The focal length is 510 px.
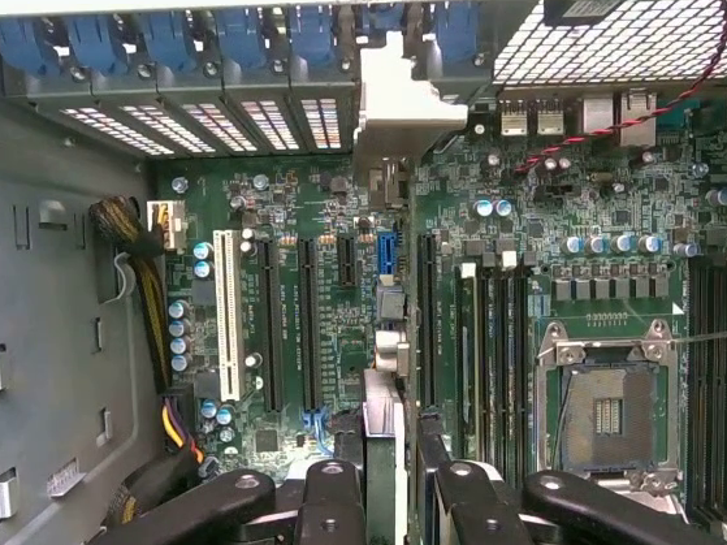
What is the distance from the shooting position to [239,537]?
3.64 inches

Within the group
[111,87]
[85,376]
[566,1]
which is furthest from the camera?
[85,376]

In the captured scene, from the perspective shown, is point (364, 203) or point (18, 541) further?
point (364, 203)

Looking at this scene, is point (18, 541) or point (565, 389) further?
point (565, 389)

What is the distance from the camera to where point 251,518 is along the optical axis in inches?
3.70

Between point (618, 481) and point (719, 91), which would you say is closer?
point (719, 91)

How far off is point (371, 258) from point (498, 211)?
0.226 feet

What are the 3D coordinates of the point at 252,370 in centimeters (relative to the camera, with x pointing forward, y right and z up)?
(26.6, -5.8, -5.1)

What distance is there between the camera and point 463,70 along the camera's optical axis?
0.16 metres

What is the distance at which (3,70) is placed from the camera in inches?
6.09

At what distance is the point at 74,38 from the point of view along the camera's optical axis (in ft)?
0.46

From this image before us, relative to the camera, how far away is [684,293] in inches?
10.66

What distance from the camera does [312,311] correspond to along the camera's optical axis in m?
0.26

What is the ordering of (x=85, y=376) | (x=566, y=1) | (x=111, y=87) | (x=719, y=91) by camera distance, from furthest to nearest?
(x=719, y=91) → (x=85, y=376) → (x=111, y=87) → (x=566, y=1)

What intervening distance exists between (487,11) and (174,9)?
8.5cm

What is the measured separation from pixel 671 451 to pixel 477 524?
24.5 centimetres

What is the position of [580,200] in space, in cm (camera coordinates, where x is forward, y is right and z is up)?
(26.7, 11.3, 3.7)

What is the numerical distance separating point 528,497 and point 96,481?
0.18 meters

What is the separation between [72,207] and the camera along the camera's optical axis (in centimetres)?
19.4

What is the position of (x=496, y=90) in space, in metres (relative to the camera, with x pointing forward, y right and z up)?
(0.231, 0.060, 0.082)

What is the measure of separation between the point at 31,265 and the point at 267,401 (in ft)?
0.44

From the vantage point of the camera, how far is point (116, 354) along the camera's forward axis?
225mm
